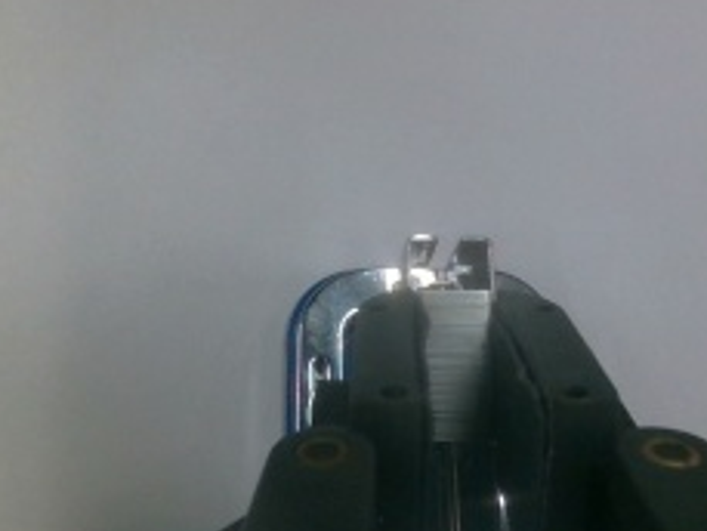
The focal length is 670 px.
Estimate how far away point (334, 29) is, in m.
0.178
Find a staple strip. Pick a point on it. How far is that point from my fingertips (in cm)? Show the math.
Where the fingertips would meet: at (447, 343), depth ≈ 11.2 cm
Staple strip: at (455, 365), depth ≈ 9.3 cm
Ahead = object depth - fingertip depth = 9.3 - 11.2 = -1.9 cm
Right of the fingertips ≈ 0.0 cm
Down from the fingertips ≈ 0.2 cm
Straight-line distance = √(ahead² + right² + down²) = √((-1.9)² + 0.0² + 0.2²) = 1.9 cm
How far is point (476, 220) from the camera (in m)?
0.162
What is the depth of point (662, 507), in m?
0.060
